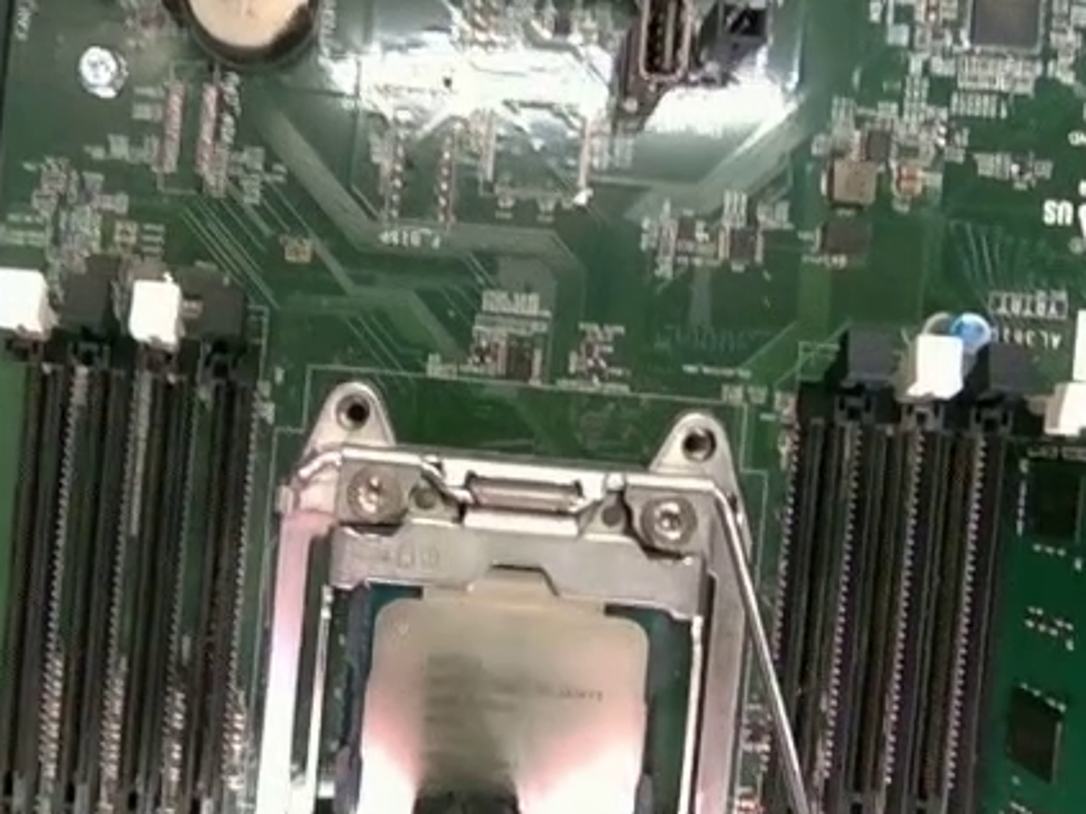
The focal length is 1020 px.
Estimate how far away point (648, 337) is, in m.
0.17
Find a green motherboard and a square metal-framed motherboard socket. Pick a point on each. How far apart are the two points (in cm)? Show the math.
Green motherboard: at (427, 206), depth ≈ 16.6 cm
Square metal-framed motherboard socket: at (496, 625), depth ≈ 15.7 cm
Offset across the image ≈ 6.7 cm
Depth offset = 16.6 − 15.7 = 0.9 cm
Straight-line distance = √(offset across the image² + depth offset²) = √(6.7² + 0.9²) = 6.8 cm
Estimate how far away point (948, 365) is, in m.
0.15
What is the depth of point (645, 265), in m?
0.17
